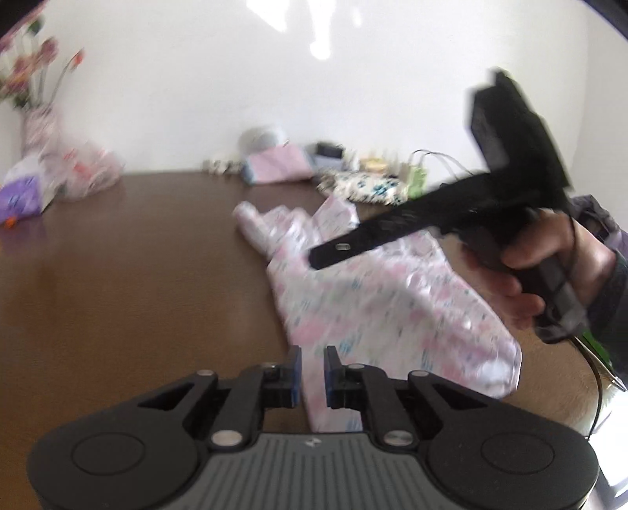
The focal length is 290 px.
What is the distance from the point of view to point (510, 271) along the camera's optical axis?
148 millimetres

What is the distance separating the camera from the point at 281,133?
63.4cm

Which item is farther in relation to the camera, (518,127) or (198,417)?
(518,127)

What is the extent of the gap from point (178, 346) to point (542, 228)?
0.239 metres

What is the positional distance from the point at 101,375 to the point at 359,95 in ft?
2.694

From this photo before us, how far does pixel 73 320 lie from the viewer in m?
0.198

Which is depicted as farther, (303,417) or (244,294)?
(244,294)

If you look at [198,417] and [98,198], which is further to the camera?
[98,198]

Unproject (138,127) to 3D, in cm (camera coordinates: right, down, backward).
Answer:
(-46.2, -41.5, -58.5)

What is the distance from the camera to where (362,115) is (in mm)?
705

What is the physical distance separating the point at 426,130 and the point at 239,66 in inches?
22.35

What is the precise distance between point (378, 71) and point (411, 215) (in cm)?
74.9

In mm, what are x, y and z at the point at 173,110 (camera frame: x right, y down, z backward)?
(-361, -448, -590)

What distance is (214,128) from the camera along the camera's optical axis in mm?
646

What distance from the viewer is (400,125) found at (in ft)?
2.417

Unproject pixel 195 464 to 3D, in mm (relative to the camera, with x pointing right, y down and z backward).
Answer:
(-24, 37, -48)

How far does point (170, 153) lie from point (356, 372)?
77.6cm

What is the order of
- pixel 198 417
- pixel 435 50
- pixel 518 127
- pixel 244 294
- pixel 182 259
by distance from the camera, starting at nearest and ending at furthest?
pixel 198 417 → pixel 518 127 → pixel 244 294 → pixel 182 259 → pixel 435 50

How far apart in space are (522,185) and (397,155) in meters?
0.770

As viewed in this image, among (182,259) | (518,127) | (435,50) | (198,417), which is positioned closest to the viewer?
(198,417)

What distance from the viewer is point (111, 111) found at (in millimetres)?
532

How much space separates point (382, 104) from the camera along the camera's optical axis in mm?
693

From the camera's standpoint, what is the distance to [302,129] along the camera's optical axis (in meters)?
0.701
